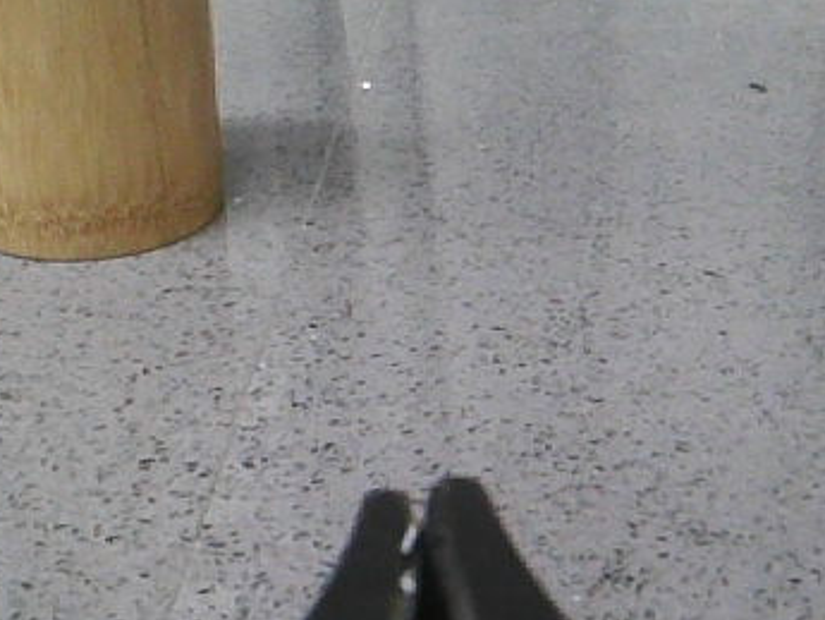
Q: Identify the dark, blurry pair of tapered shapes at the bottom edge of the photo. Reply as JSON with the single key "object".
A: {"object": "gripper fingers"}
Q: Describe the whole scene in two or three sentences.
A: A tan, wood-like cylindrical object stands at the upper left on a shiny grey surface covered in dark speckles. The dark tips of a gripper reach in from the bottom edge. The rest of the surface is mostly empty, with faint reflections and a small bright spot near the top.
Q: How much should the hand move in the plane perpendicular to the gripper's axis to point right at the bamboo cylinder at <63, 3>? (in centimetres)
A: left: 10, then up: 2
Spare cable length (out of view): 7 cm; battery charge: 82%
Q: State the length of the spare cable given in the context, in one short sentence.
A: The spare cable is 7 cm long.
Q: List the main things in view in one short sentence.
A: In view are a tan wood-like cylinder, a speckled grey surface and the dark tips of a gripper.
